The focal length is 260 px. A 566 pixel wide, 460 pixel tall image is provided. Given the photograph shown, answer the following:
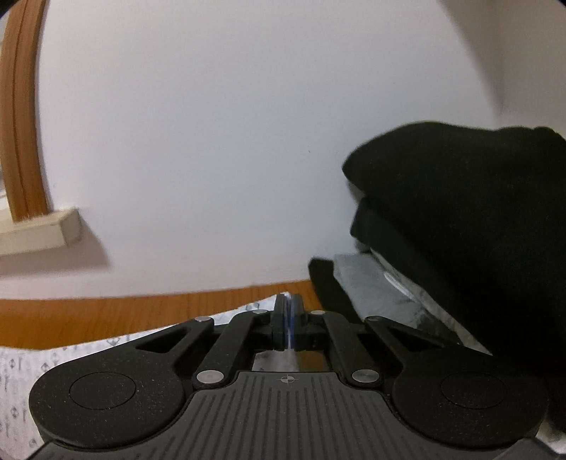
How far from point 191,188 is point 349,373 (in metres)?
0.215

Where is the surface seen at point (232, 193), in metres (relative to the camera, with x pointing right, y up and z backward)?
(-0.051, 0.038, -0.240)

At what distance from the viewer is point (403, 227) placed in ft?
0.589

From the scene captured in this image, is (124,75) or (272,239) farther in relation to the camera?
(272,239)

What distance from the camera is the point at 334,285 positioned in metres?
0.256

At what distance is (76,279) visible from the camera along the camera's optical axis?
23.1 cm

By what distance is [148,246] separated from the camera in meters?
0.240

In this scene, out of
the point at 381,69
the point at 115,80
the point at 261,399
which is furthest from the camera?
the point at 381,69

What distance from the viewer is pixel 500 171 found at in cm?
11.5

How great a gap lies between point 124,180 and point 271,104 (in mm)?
153

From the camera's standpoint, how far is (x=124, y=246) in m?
0.233

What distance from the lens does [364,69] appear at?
21.6cm

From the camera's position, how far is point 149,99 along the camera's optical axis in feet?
0.615

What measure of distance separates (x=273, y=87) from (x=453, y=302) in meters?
0.222

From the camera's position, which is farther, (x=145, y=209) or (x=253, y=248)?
(x=253, y=248)

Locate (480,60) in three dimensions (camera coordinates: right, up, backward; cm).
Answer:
(26.6, 23.9, -22.9)

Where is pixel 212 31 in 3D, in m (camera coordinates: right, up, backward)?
(-0.066, 0.179, -0.175)

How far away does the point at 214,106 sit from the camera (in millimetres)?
205

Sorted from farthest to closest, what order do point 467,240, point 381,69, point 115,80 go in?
point 381,69, point 115,80, point 467,240

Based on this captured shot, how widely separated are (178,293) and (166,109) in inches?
7.42

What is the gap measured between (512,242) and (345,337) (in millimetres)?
97

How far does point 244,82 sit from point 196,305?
0.717 feet

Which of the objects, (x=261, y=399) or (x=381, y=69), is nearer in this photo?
(x=261, y=399)
